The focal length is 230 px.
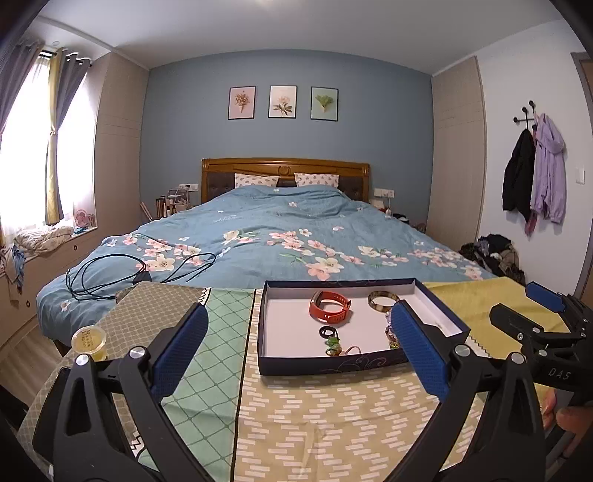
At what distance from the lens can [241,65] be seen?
6.591ft

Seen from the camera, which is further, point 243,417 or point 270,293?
point 270,293

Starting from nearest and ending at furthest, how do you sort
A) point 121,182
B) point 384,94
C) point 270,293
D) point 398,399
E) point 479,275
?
point 398,399 < point 270,293 < point 479,275 < point 121,182 < point 384,94

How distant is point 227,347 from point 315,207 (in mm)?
1627

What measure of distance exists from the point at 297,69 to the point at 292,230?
7.016 ft

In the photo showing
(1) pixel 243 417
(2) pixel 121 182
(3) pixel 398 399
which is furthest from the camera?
(2) pixel 121 182

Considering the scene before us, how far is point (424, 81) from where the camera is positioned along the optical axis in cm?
207.1

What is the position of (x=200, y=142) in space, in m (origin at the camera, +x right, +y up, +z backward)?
(-1.118, 1.093, -2.254)

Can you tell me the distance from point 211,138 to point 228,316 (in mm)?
2444

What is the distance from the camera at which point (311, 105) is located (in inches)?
86.18

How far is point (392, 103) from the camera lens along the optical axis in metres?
2.179

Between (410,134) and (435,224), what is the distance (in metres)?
1.115

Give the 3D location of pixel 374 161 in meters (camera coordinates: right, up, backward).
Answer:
(0.856, 0.880, -2.381)

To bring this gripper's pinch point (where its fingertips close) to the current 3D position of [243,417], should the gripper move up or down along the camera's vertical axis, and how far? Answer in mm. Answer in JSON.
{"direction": "down", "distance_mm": 138}

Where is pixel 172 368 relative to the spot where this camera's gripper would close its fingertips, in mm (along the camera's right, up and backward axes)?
(-48, -15, 63)

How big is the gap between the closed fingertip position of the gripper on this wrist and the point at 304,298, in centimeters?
27.9

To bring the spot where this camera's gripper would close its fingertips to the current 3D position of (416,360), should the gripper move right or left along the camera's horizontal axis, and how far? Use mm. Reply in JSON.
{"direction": "right", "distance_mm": 50}

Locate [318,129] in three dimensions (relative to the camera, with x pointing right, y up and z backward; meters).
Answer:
(0.211, 1.188, -2.270)

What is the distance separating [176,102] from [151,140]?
0.557 meters

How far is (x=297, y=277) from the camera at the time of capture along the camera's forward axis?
610mm

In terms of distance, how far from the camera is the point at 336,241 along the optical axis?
41.27 inches

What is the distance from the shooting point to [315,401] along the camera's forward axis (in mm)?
196

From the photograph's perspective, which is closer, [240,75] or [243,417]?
[243,417]

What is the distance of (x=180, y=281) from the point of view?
2.015ft

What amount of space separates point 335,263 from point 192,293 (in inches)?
18.41

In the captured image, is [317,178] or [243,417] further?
[317,178]

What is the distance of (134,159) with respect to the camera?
213.7 centimetres
